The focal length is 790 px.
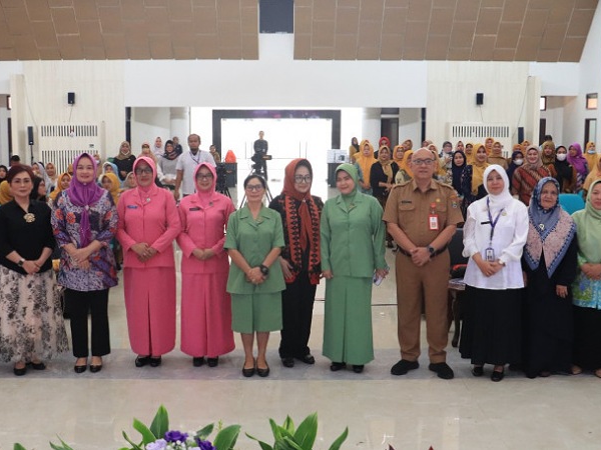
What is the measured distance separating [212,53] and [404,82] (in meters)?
3.74

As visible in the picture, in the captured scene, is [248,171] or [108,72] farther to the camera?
[248,171]

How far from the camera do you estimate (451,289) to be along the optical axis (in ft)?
19.9

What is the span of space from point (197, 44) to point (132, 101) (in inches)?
67.2

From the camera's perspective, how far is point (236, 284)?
5266 mm

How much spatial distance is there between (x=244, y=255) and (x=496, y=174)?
5.68 feet

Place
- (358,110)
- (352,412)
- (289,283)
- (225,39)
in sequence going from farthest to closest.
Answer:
(358,110)
(225,39)
(289,283)
(352,412)

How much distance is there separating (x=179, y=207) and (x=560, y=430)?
280 centimetres

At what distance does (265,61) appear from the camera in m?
15.1

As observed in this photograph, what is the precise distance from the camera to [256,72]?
15134 mm

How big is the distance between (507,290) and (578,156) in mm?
6937

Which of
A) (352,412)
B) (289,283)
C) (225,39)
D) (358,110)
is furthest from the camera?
(358,110)

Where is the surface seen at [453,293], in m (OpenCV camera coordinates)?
(1.18, 0.53, 6.08)

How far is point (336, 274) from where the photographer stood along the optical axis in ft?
17.5

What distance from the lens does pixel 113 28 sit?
1474cm

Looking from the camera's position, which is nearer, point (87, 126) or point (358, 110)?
point (87, 126)

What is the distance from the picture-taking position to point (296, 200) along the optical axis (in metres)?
5.44

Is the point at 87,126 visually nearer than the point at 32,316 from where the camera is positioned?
No

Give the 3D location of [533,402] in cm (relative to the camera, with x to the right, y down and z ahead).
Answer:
(142, 109, 480)

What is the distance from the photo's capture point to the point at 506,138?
15604mm

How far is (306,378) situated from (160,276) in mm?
1219

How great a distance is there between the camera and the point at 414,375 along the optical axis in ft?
17.5

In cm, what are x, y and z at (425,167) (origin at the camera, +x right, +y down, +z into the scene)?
(83, -38, 521)
